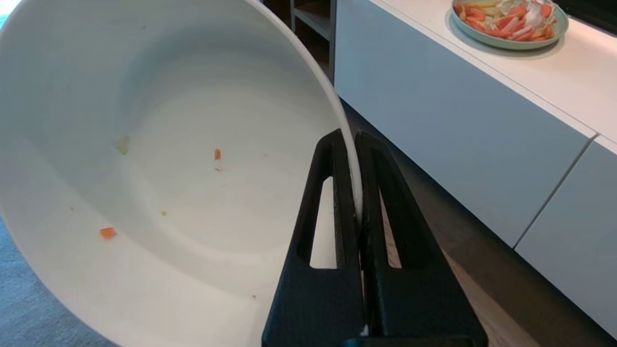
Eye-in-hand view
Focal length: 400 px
From where the camera is, is the point at (483, 100) the more distant one compared to the point at (40, 321)? True or false?
false
What's the depth to the point at (355, 62) in mm? Reply in plain English.
914 mm or so.
Is the separation between the point at (598, 125) and the camera under 300 mm? True or false?
false
How much distance separates the camera from the point at (459, 63) in mm? Reply in plain English.
It's roughly 657 mm from the lens.
In this image, which is closer: the point at (404, 51) or the point at (604, 296)? Reply in plain English.
The point at (604, 296) is nearer the lens.
